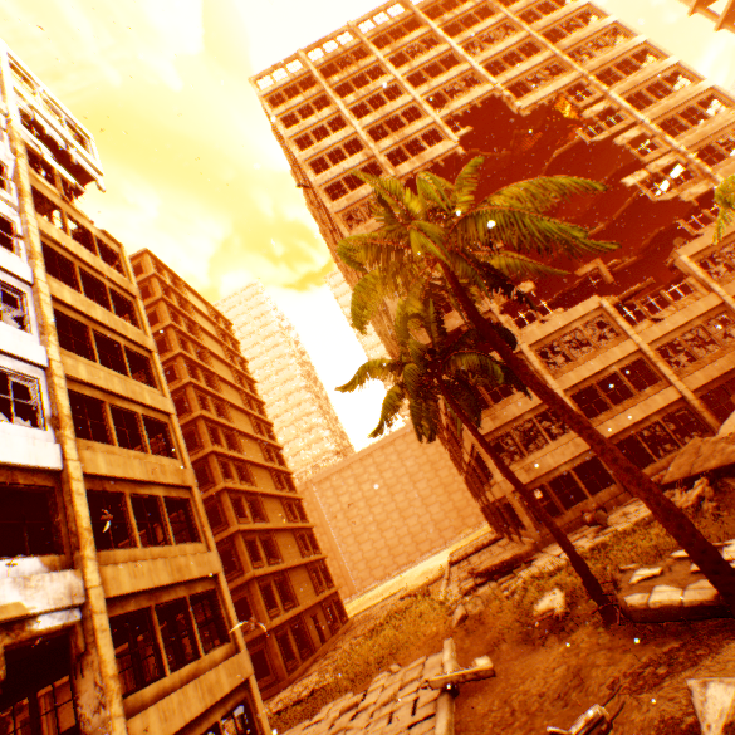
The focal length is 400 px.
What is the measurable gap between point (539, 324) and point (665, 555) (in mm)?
14290

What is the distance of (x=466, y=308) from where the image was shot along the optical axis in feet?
35.8

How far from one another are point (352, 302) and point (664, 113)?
28001 mm

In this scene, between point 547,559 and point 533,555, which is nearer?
point 547,559

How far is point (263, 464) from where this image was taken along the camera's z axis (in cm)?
3657

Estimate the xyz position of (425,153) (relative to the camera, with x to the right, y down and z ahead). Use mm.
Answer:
(4098, -15110, 28471)

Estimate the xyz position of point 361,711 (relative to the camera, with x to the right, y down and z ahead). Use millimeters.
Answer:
(-202, 11247, 13082)

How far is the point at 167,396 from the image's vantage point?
15701 millimetres

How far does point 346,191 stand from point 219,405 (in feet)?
67.7

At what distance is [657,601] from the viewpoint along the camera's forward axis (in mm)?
7444

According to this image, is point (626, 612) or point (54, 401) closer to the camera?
point (626, 612)

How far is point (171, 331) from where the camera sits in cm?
3410

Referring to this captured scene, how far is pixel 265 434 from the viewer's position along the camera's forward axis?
140 ft

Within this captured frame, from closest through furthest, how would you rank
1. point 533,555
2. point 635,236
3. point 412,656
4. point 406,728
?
1. point 406,728
2. point 412,656
3. point 533,555
4. point 635,236

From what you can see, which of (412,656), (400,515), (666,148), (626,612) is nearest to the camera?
(626,612)

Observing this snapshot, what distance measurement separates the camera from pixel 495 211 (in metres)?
9.58

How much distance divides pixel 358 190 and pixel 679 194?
19.8 meters

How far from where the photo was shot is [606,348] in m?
21.2

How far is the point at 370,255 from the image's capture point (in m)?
11.5

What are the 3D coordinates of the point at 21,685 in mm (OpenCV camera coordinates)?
(-11000, 10126, 12915)

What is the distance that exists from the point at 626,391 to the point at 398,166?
22245mm

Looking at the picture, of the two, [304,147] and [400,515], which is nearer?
[304,147]

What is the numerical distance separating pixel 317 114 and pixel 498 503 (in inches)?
1248
